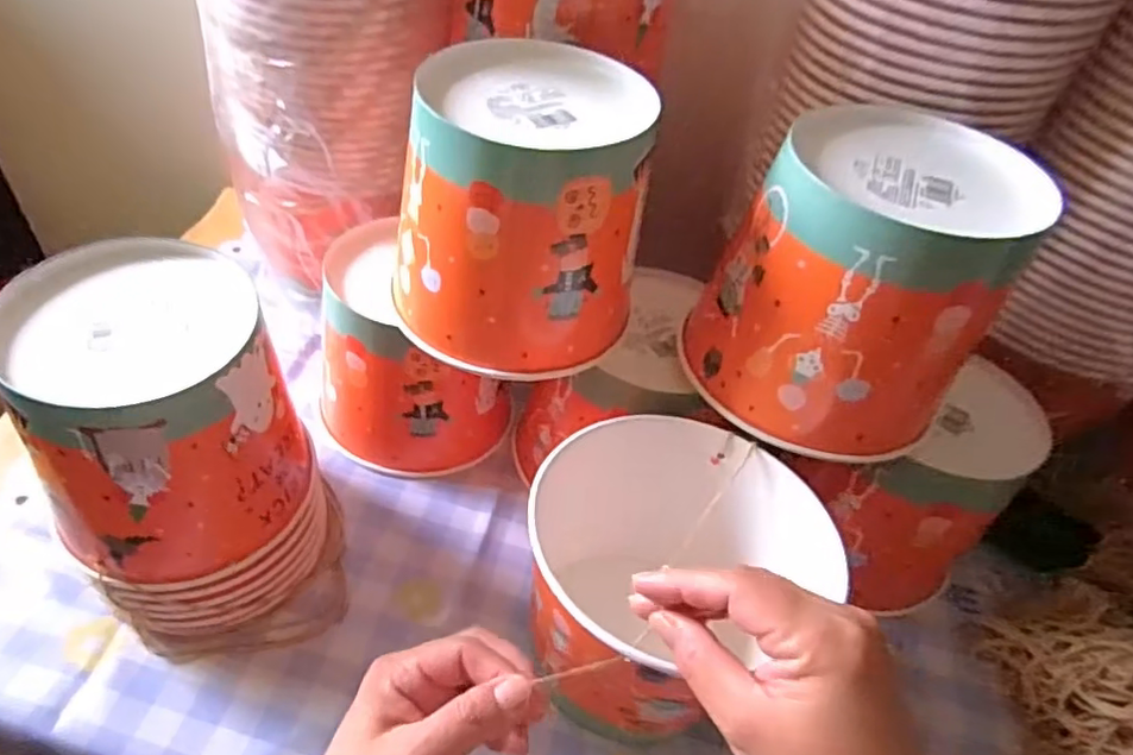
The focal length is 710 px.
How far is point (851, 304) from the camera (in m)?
0.34
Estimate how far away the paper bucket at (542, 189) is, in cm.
42.1
